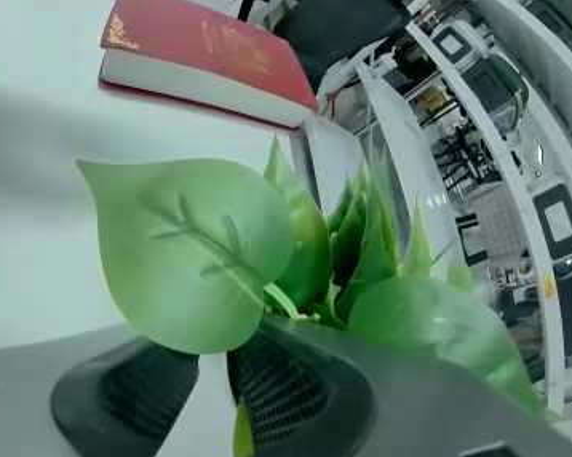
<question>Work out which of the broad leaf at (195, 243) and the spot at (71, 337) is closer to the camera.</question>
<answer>The broad leaf at (195, 243).</answer>
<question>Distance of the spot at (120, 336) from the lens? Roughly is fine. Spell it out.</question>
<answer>Fourteen centimetres.</answer>
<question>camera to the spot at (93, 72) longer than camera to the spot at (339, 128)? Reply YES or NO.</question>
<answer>NO.</answer>
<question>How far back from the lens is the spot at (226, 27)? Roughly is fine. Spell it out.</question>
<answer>Twenty-five centimetres.</answer>
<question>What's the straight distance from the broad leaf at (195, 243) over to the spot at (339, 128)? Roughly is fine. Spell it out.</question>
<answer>Two hundred centimetres.</answer>
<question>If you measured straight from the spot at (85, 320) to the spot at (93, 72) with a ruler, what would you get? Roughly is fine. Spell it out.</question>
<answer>Twenty-four centimetres.</answer>
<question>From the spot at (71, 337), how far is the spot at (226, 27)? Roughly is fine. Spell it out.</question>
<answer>Thirty-nine centimetres.</answer>
